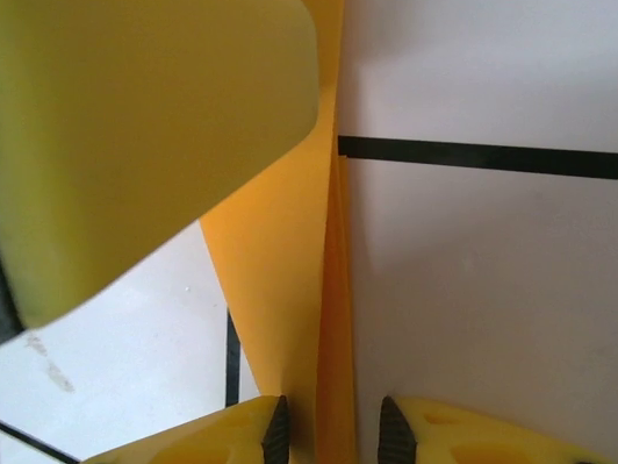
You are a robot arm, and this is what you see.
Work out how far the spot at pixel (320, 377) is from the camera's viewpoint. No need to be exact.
about 0.09 meters

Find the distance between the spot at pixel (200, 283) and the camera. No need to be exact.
about 0.11 meters

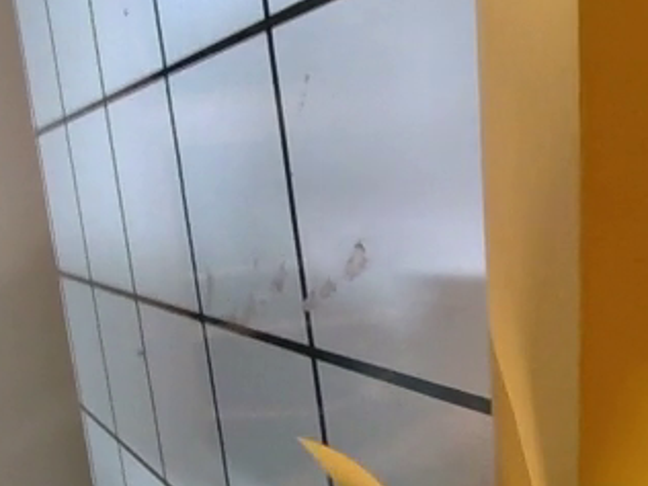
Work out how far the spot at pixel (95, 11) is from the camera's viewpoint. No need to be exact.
about 0.41 meters

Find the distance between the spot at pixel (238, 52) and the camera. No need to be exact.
about 0.27 meters

